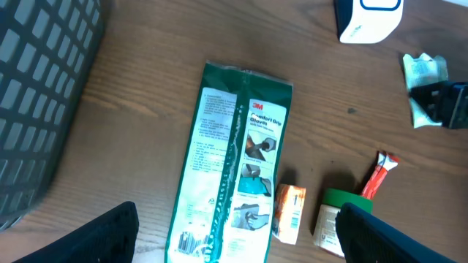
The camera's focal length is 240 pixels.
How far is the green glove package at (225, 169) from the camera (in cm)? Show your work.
True span ≈ 13.0 cm
Opposite edges: (184, 161), (275, 179)
Apparent span = √((275 - 184)² + (179 - 161)²) = 93 px
Distance = focal length × true span / apparent span = 240 × 13.0 / 93 = 33.5 cm
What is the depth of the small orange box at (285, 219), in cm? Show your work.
True span ≈ 7.5 cm
Opposite edges: (282, 241), (292, 185)
Apparent span = √((292 - 282)² + (241 - 185)²) = 57 px
Distance = focal length × true span / apparent span = 240 × 7.5 / 57 = 31.6 cm
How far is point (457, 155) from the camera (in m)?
0.425
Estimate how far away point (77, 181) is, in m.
0.337
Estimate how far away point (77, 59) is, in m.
0.302
